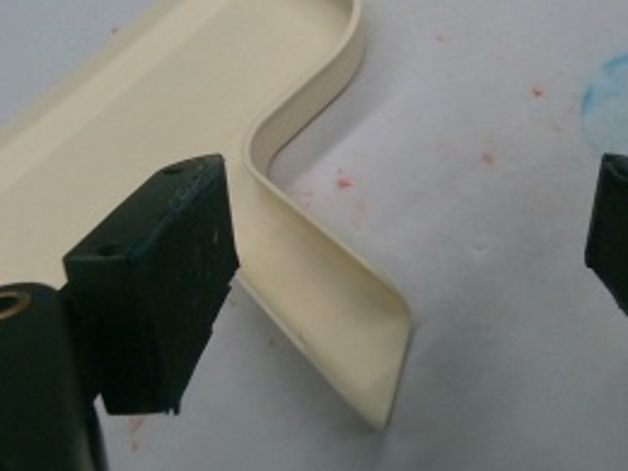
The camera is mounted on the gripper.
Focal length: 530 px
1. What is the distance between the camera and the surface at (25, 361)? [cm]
6.8 centimetres
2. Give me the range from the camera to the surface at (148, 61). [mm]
217 millimetres
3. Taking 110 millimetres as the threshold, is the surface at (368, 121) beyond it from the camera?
Yes
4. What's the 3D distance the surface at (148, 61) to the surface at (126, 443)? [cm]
14.2 centimetres
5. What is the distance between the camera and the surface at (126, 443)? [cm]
15.3 centimetres
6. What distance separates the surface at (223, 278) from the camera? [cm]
10.7 centimetres
